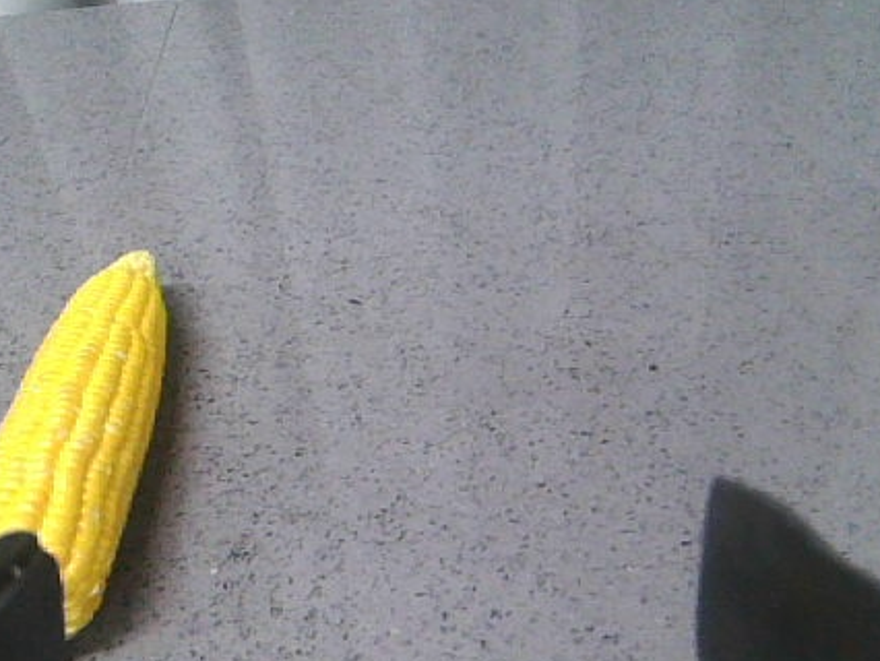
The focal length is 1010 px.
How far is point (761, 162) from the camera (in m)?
0.489
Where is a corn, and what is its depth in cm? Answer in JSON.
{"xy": [58, 471], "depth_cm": 30.9}
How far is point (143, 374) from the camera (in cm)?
36.4
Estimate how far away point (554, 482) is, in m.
0.349
